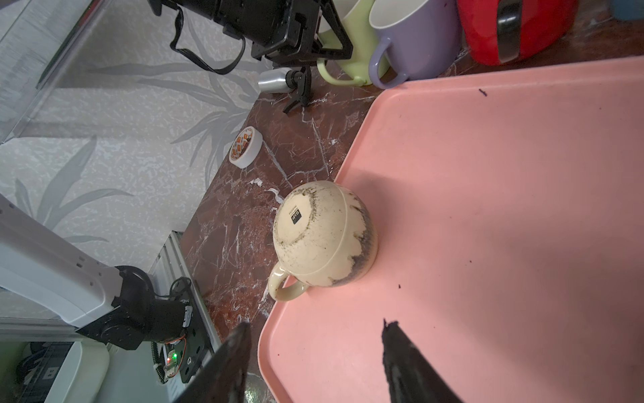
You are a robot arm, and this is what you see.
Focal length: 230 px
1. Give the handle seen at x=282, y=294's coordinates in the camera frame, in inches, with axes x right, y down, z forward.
(-1.4, 3.8, 10.1)
